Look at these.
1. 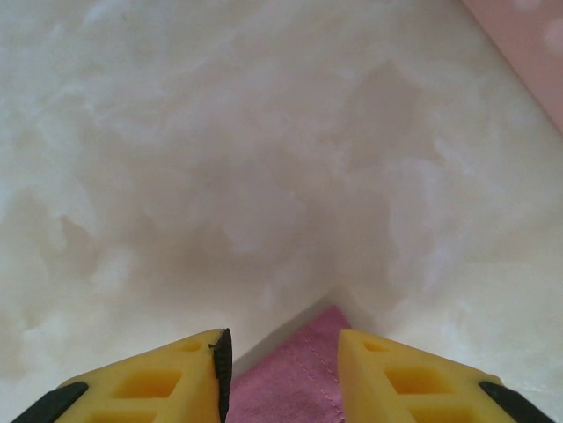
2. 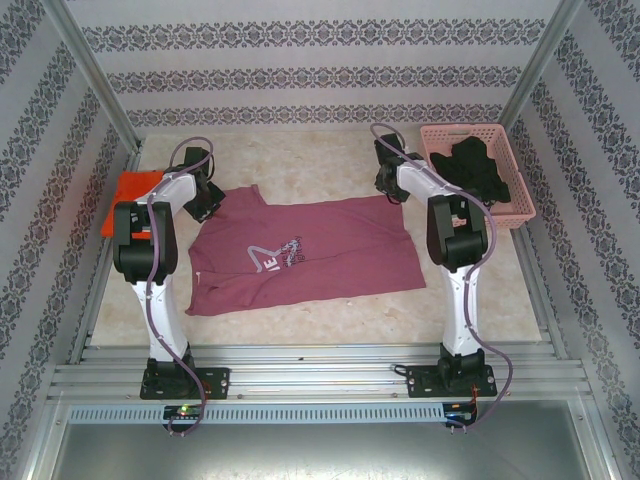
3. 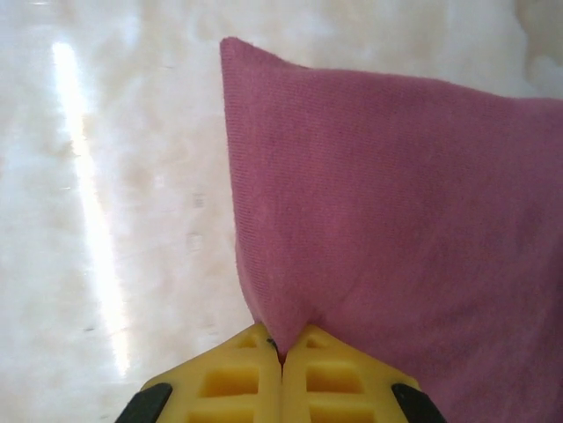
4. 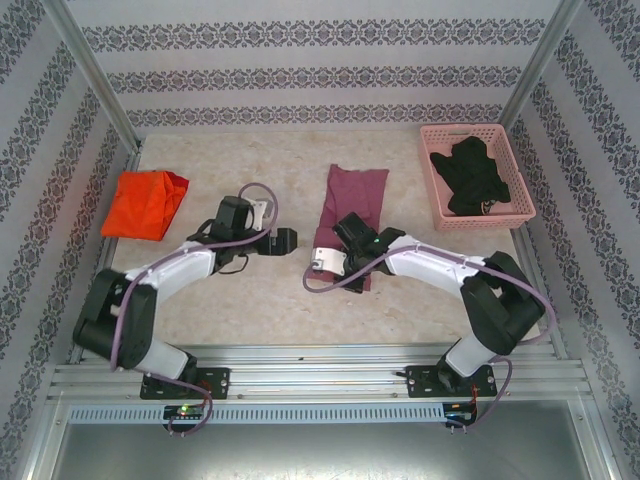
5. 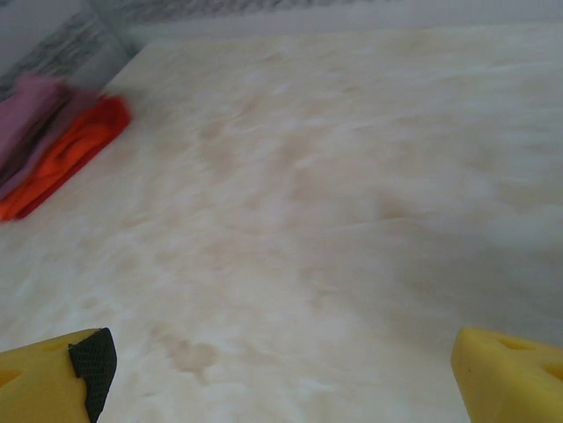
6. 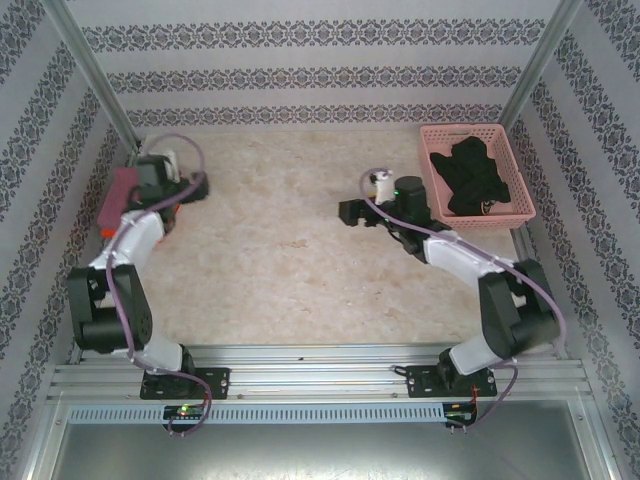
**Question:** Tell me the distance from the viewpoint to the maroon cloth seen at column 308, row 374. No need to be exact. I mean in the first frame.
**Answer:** Close to 11 cm.

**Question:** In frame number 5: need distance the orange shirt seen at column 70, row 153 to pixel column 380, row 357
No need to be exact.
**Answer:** I get 49 cm.

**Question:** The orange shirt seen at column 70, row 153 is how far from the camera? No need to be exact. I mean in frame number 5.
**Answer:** Depth: 50 cm.

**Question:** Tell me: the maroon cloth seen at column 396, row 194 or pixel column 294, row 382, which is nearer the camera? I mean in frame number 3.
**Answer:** Pixel column 294, row 382 is closest.

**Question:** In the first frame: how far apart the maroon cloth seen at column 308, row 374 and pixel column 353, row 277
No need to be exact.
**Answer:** approx 4 cm

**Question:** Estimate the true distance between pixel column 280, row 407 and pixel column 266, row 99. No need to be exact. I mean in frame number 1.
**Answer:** Just about 10 cm.

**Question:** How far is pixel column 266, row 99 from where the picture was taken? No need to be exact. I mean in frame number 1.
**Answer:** It's about 12 cm away.

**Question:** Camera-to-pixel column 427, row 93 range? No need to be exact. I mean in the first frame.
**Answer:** Its depth is about 11 cm.

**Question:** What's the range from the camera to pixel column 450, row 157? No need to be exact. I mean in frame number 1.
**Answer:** Around 11 cm.

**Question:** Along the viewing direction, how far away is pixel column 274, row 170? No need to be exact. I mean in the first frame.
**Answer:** It's about 12 cm away.

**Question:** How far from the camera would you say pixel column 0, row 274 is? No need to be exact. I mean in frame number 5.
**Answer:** I'd estimate 43 cm.

